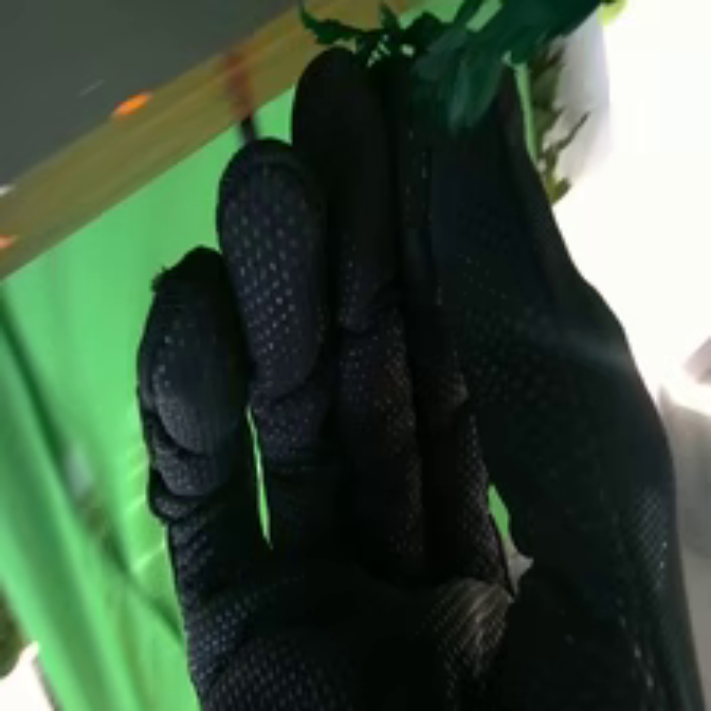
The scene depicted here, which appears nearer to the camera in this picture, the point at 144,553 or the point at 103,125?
the point at 103,125

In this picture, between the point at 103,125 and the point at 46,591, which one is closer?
the point at 103,125

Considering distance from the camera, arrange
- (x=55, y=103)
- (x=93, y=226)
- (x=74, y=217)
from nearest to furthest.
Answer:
(x=55, y=103)
(x=74, y=217)
(x=93, y=226)

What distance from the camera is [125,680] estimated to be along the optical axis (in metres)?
1.22

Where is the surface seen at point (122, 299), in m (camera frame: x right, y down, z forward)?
(-0.755, -0.095, 1.135)

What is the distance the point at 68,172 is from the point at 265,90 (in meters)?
0.17

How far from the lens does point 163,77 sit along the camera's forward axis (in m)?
0.23

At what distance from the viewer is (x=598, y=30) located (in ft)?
7.82

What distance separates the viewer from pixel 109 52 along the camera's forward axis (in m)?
0.18

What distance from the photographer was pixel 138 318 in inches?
45.25

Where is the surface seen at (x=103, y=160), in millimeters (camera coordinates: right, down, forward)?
(-194, -82, 270)

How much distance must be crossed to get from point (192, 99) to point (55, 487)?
1237 millimetres

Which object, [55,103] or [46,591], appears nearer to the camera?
[55,103]

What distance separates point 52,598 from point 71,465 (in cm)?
25.1

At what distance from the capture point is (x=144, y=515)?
3.947 ft

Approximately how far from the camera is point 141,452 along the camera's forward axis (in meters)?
1.19

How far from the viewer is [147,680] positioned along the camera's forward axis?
4.063ft

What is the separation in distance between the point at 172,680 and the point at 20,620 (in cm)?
46.3

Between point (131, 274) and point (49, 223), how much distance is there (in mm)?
951

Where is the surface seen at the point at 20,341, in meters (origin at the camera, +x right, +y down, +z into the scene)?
(-1.027, -0.020, 1.080)

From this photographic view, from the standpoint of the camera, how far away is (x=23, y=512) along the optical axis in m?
1.10

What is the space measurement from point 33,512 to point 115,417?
0.28 metres

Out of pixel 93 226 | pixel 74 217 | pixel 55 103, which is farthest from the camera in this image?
pixel 93 226
